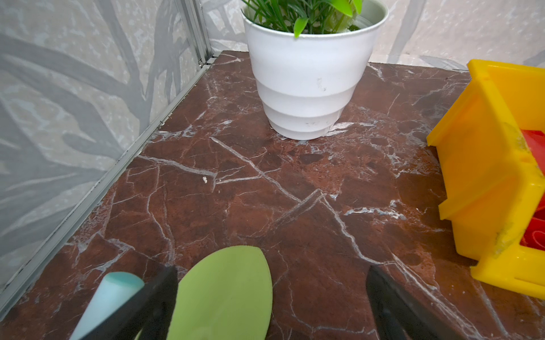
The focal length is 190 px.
1. What forward distance along the approach axis separates the fingertips from the smooth white pot at <306, 82>?
11.7 centimeters
2. What's the left-right and up-down distance between where the gripper is pointing and the smooth white pot at <306, 82>?
Right 3.3 centimeters, up 7.6 centimeters
